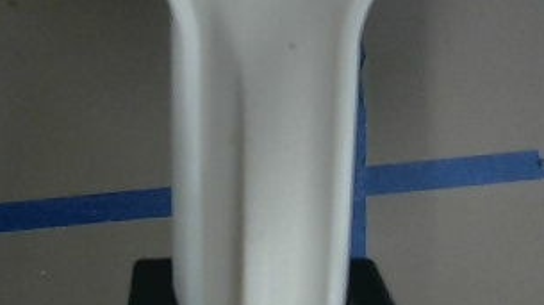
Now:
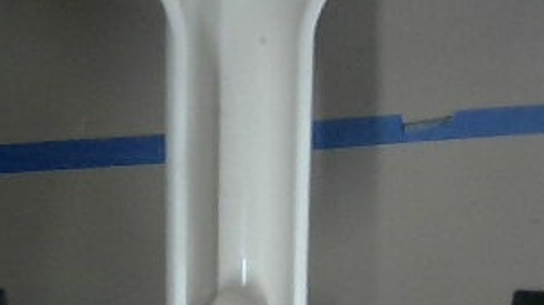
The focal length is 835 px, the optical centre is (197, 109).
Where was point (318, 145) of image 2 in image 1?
[446, 183]
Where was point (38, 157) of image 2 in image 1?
[147, 204]
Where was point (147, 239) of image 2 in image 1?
hidden
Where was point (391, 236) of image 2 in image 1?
[522, 275]
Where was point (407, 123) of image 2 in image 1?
out of view
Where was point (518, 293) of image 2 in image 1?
on the gripper
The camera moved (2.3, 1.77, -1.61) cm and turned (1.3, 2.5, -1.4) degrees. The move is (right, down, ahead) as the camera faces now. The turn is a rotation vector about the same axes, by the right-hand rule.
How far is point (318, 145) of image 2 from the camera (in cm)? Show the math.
In image 1: (446, 183)
Lens distortion: small
Corrected for the turn = (446, 183) rotated by (-1.3, -2.5, 1.4) degrees = (405, 207)
Parallax in x = 405 − 318 = 87 px
Pixels from centre = 405 − 197 = 208 px
Depth = (focal length × move right − pixels from centre × move ahead) / parallax = (835 × 2.3 − 208 × (-1.61)) / 87 = (1920.5 − (-334.88)) / 87 = 2255.38 / 87 = 25.9 cm
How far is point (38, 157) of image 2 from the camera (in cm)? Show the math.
In image 1: (147, 204)
Lens distortion: small
Corrected for the turn = (147, 204) rotated by (-1.3, -2.5, 1.4) degrees = (108, 222)
Parallax in x = 108 − 38 = 70 px
Pixels from centre = 108 − 197 = -89 px
Depth = (focal length × move right − pixels from centre × move ahead) / parallax = (835 × 2.3 − (-89) × (-1.61)) / 70 = (1920.5 − 143.29) / 70 = 1777.21 / 70 = 25.4 cm
